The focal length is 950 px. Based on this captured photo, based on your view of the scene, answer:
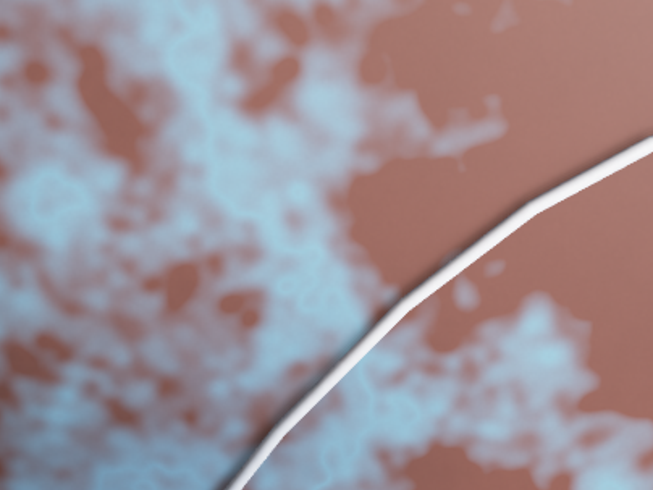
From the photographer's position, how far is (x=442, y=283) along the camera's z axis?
0.193 meters

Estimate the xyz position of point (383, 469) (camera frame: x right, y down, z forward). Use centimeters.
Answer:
(1.3, 5.0, 21.1)

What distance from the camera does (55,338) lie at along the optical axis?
197mm

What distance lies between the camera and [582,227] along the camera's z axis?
0.193 meters

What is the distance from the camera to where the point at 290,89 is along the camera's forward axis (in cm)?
18.0

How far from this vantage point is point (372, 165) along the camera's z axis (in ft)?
0.611

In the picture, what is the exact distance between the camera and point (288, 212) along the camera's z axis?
0.189 meters

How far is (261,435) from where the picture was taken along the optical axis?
20.7 cm

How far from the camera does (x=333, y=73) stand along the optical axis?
0.589 ft

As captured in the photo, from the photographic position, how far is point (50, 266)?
0.626ft
